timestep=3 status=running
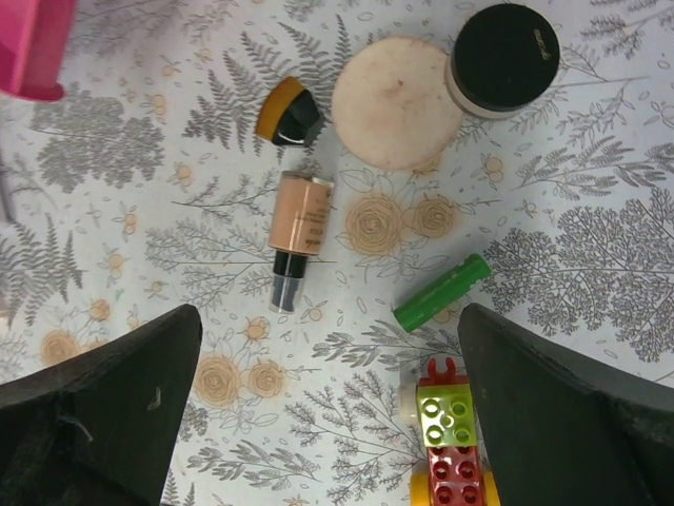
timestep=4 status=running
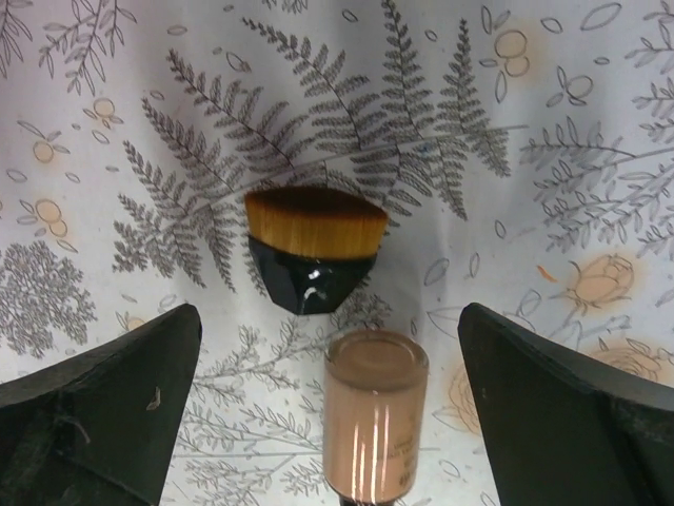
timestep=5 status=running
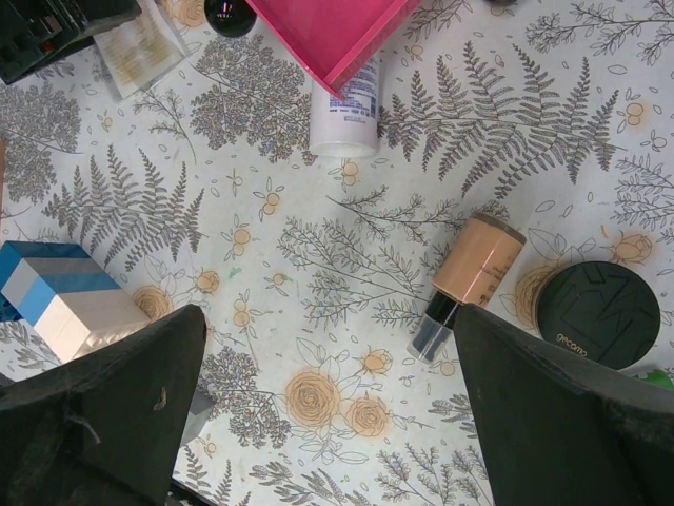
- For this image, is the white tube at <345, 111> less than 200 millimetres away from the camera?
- No.
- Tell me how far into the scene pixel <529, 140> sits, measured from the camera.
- 291 millimetres.
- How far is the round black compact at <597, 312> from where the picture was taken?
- 253 millimetres.
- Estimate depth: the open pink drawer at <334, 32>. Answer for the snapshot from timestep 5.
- 244 millimetres.
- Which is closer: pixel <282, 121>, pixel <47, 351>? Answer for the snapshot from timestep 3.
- Pixel <282, 121>.
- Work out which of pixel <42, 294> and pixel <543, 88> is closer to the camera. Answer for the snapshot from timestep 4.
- Pixel <543, 88>.
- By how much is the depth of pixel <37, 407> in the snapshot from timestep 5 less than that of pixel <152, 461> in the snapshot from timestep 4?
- 41 millimetres.
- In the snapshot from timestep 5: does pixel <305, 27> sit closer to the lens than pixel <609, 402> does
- No.
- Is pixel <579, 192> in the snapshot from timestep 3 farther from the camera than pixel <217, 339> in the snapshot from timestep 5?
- No.
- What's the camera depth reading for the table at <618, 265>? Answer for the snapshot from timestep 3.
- 289 millimetres.
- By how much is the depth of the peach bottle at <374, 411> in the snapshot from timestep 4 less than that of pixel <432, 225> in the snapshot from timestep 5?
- 158 millimetres.
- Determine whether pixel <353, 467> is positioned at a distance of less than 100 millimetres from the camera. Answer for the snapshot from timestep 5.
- No.
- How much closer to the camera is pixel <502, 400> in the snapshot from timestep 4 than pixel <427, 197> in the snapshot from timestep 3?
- 202 millimetres.
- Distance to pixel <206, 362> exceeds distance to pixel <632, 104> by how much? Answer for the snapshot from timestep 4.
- 60 millimetres.
